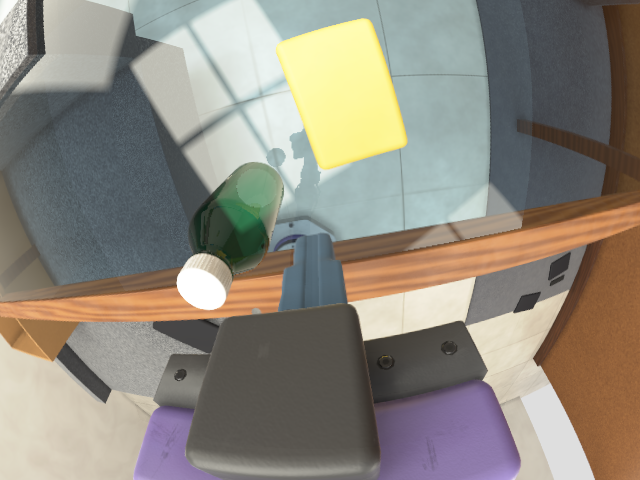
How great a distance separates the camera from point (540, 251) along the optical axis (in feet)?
1.149

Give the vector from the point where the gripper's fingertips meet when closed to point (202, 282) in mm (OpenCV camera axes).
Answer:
(-65, 16, -18)

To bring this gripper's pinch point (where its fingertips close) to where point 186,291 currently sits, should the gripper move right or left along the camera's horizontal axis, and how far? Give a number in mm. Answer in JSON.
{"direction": "left", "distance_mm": 78}

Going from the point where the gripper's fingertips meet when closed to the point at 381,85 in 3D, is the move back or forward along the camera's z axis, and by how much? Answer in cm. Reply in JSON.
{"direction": "forward", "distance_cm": 4.4}

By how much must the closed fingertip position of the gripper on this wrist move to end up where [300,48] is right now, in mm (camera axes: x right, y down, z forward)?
(-15, -170, 26)

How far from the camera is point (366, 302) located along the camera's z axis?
141.4 centimetres

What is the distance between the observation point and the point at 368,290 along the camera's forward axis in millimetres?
373

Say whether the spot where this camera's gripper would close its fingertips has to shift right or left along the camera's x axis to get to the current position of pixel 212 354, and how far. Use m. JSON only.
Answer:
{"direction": "left", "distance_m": 0.020}

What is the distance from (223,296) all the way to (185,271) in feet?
0.087

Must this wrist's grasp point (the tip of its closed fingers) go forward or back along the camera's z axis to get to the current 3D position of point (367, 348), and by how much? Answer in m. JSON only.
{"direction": "back", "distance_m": 0.090}

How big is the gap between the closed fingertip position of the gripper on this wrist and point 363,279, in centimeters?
21.9

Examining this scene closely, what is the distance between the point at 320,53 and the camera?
0.614 feet

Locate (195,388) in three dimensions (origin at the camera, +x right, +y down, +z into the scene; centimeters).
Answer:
(-3.6, 4.3, 6.3)

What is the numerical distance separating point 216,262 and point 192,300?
2.9 centimetres

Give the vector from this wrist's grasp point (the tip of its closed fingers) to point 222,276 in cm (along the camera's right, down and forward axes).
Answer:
(-5.4, 1.2, -1.3)

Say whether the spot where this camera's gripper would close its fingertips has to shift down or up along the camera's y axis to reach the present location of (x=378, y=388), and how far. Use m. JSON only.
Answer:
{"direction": "down", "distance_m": 0.027}

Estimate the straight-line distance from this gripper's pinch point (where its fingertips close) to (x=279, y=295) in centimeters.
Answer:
23.4

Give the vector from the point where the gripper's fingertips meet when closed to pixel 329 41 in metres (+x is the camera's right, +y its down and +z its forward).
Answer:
(0.010, -0.176, 0.024)

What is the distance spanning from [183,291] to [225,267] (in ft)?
0.100

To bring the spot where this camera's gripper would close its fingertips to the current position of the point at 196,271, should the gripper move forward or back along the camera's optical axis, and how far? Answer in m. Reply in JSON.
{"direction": "back", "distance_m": 0.022}
